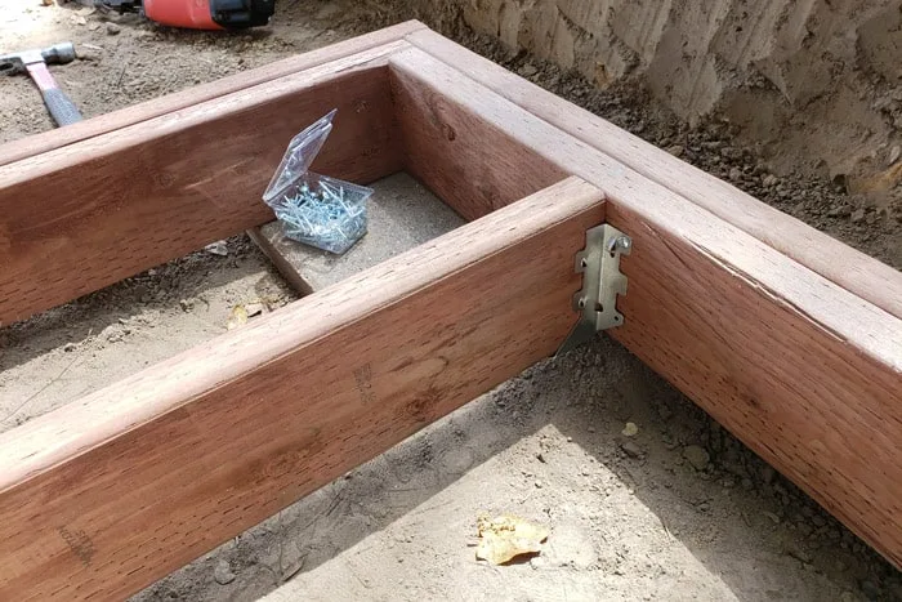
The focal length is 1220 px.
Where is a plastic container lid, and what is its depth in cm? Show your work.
Pixel: (299, 156)
Edges: (264, 201), (335, 108)
Apparent size = √((335 - 264)² + (201 - 108)²) = 117 px
True size ≈ 13.4 cm
Depth = focal length × true size / apparent size = 1220 × 13.4 / 117 = 139.7 cm
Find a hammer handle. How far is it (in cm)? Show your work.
Pixel: (54, 96)
Edges: (32, 63), (72, 123)
Apparent size = √((72 - 32)² + (123 - 63)²) = 72 px
True size ≈ 10.6 cm
Depth = focal length × true size / apparent size = 1220 × 10.6 / 72 = 179.6 cm
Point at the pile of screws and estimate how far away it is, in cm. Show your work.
Pixel: (324, 214)
Edges: (275, 210), (365, 217)
Apparent size = √((365 - 275)² + (217 - 210)²) = 90 px
True size ≈ 10.6 cm
Depth = focal length × true size / apparent size = 1220 × 10.6 / 90 = 143.7 cm
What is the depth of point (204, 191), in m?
1.371
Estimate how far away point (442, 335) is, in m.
1.160
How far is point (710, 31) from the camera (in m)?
1.435
